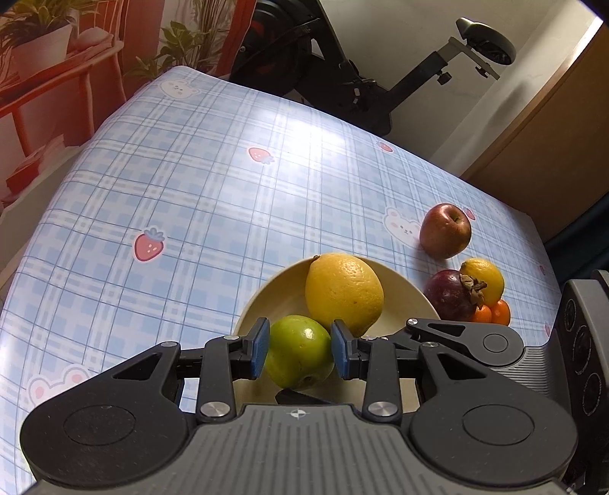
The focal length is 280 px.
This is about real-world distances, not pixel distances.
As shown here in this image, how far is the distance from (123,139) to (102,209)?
9.8 centimetres

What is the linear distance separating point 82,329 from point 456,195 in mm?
525

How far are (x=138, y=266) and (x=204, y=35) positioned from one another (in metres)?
0.807

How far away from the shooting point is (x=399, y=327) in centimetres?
24.1

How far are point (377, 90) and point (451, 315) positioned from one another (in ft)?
2.882

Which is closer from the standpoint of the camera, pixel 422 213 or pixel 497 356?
pixel 497 356

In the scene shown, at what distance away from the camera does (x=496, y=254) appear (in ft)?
1.275

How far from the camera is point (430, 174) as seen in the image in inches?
16.76

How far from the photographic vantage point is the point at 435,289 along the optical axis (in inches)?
9.72

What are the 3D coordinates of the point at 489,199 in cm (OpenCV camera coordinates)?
(38.5, -12.7, 49.4)

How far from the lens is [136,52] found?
18.21 inches

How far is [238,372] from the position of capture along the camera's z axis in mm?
97

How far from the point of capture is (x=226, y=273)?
214mm

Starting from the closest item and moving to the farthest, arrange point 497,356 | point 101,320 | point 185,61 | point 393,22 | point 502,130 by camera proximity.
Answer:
point 497,356 < point 101,320 < point 502,130 < point 185,61 < point 393,22

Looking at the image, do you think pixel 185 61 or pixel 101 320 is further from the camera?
pixel 185 61

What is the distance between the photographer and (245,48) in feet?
2.798

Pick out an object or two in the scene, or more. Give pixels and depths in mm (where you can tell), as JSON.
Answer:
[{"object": "green fruit", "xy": [297, 348], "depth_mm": 145}, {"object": "blue checked tablecloth", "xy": [190, 190], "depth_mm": 238}, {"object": "cream plate", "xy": [274, 301], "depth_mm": 199}, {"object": "red apple", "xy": [444, 230], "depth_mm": 277}, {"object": "dark purple fruit", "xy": [451, 295], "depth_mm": 236}, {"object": "small lemon", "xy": [485, 276]}]

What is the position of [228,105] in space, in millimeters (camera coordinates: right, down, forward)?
(-100, -204, 323)
